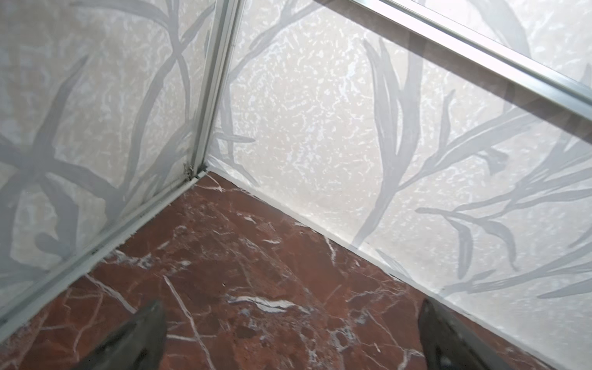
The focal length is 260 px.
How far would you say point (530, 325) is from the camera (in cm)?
55.5

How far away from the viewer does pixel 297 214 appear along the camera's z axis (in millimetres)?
588

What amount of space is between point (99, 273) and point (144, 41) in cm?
28.0

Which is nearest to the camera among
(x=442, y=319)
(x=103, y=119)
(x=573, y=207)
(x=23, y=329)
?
(x=442, y=319)

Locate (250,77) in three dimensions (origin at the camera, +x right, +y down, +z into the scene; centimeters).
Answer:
(-8.7, -19.1, 48.0)

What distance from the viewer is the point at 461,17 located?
1.170 feet

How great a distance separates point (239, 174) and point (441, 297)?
0.498 metres

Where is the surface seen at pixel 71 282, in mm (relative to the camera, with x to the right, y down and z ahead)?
(-265, 106, 310)

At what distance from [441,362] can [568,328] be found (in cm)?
69.4

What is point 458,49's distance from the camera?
35.1 centimetres

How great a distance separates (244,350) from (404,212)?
0.363 m

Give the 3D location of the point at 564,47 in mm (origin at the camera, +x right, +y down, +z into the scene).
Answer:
(362, -174, 346)

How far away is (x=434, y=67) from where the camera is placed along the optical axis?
1.305ft

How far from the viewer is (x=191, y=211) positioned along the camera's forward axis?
0.455 m

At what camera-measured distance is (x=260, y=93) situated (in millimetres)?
488

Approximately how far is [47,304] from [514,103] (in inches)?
25.82

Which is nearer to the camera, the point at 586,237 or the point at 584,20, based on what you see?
the point at 584,20

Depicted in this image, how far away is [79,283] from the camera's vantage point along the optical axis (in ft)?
1.026

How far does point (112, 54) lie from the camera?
0.288 metres

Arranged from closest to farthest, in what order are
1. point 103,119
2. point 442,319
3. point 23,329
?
point 442,319 < point 23,329 < point 103,119

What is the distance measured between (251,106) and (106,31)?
265mm

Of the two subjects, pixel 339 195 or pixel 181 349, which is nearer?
pixel 181 349

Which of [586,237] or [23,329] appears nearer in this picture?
[23,329]
